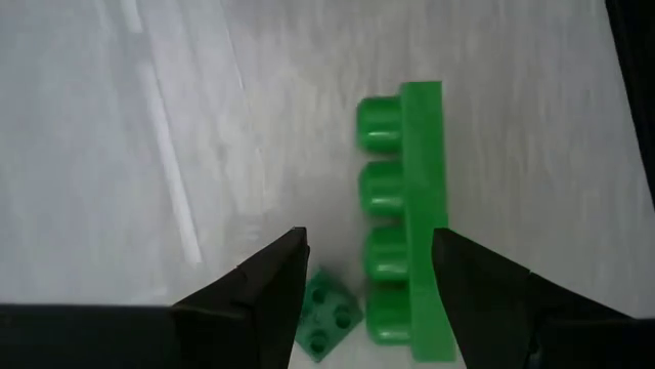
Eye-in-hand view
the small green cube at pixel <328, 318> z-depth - 6.4 inches
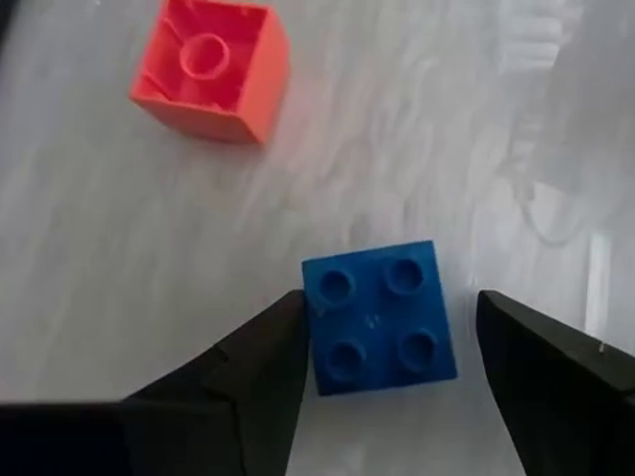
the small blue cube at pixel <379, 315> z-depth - 3.8 inches
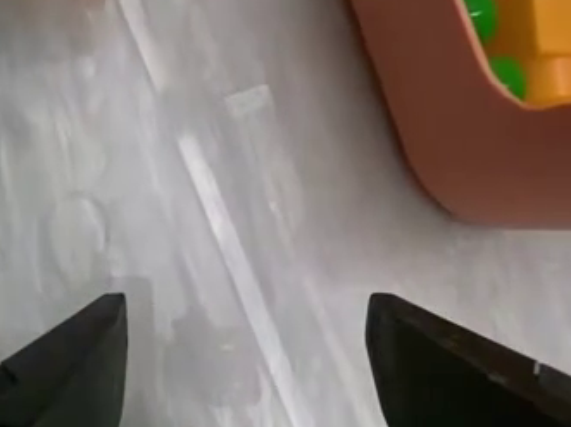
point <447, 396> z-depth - 3.2 inches
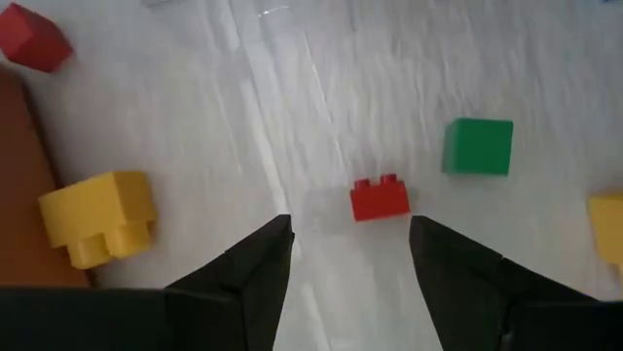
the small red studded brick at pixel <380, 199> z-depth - 7.4 inches
